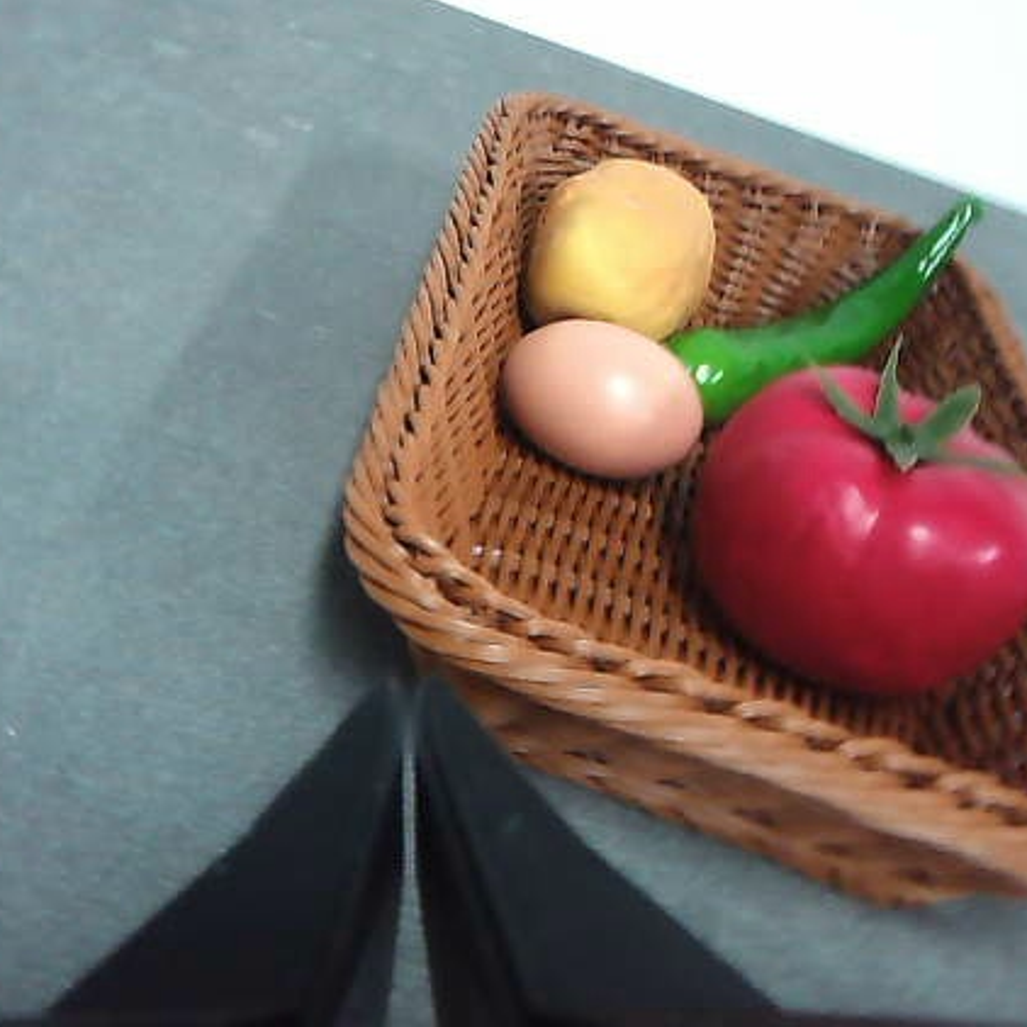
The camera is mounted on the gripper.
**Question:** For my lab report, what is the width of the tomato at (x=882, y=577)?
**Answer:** 7.6 cm

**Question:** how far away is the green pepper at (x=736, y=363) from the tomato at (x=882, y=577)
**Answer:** 11.6 cm

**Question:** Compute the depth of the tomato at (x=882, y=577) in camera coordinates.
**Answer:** 25.4 cm

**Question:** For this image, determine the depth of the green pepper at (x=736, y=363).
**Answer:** 35.6 cm

